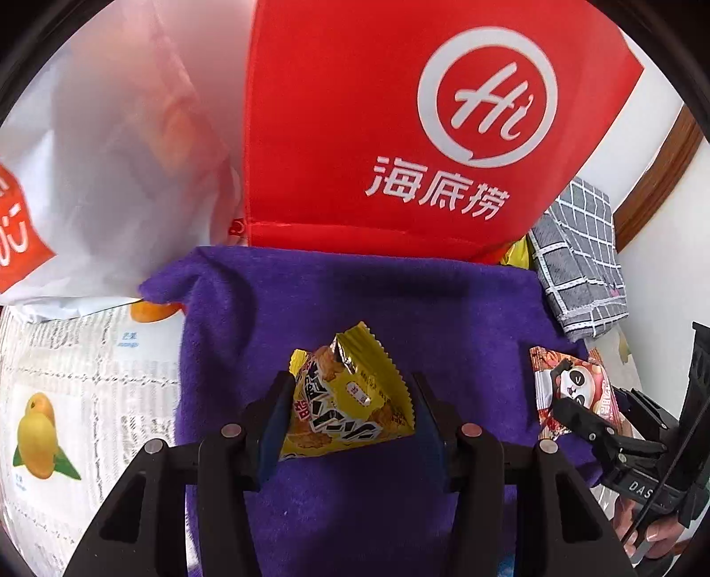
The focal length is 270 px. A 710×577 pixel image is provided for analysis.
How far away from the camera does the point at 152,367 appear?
0.14 m

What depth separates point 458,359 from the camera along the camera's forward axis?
0.624 ft

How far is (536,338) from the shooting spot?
0.696 ft

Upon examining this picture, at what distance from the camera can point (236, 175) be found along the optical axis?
0.18 metres

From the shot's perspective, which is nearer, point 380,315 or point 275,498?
point 275,498

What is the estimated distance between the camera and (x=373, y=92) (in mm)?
88

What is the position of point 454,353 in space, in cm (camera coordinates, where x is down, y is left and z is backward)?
(3.4, -7.8, -19.1)

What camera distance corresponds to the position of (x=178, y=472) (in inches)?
2.41

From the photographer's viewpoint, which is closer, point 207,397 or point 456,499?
point 207,397

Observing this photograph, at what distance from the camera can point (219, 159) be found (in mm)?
145

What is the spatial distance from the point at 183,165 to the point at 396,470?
8.24 inches

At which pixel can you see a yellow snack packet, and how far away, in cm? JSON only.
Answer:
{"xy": [351, 406], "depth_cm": 10.0}

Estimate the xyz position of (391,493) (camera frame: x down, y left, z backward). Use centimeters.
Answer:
(10.7, -2.4, -13.1)

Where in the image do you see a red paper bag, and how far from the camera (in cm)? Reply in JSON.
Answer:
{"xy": [400, 124], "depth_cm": 10.4}

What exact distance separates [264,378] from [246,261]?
0.225 feet

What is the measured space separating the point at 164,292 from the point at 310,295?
0.303ft

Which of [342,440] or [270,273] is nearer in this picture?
[342,440]

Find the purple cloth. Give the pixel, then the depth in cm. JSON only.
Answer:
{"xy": [355, 302], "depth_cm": 18.7}

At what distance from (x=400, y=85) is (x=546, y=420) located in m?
0.22

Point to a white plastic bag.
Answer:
(98,169)

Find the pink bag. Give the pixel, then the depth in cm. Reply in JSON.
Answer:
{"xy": [573, 391], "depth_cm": 14.6}

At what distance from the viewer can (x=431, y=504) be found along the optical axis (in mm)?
131
